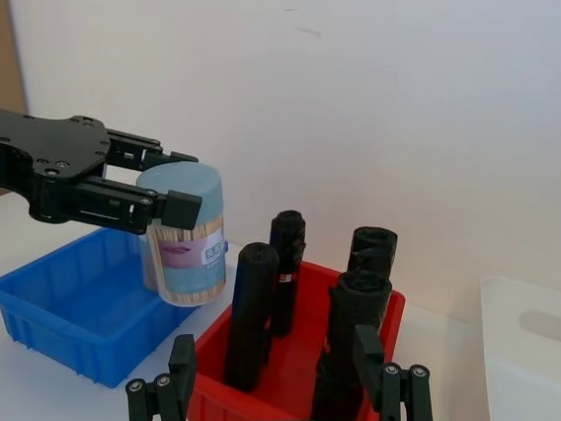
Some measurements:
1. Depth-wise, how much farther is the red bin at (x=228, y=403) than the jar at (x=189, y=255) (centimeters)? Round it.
About 9 cm.
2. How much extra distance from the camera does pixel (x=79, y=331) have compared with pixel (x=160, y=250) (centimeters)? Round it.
About 13 cm.
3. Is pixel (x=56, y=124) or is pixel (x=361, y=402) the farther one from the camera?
Pixel (x=361, y=402).
